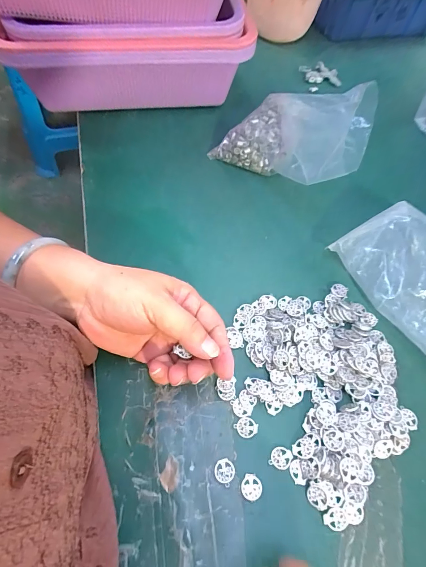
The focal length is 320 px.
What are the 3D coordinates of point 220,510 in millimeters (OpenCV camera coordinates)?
(6, 161, 223)

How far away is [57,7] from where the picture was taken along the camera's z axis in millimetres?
320

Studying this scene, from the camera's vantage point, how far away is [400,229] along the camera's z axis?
1.051 feet

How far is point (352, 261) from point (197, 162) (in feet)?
0.745

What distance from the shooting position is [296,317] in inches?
11.60

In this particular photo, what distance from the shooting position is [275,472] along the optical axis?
237mm

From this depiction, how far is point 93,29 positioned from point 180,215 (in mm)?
216

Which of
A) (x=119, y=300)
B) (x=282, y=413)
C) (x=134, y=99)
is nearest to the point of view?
(x=119, y=300)

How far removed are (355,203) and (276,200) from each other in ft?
0.316

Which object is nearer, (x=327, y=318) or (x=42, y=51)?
(x=327, y=318)

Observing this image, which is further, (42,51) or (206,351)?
(42,51)

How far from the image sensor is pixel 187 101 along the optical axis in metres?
0.442

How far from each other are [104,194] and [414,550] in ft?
1.357

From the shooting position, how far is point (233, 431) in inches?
9.83

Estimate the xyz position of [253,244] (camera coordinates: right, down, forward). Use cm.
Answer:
(4.4, -4.2, 34.1)

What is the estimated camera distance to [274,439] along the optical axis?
248mm

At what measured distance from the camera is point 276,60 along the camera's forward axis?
0.547 m

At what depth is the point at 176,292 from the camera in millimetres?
237

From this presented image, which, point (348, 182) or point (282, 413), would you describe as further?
point (348, 182)

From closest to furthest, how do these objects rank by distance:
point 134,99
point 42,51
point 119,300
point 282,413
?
point 119,300, point 282,413, point 42,51, point 134,99

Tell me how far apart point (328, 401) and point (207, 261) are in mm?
174

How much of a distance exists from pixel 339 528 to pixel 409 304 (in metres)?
0.188

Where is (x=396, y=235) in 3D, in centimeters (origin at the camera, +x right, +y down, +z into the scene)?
(18.6, -4.9, 31.9)
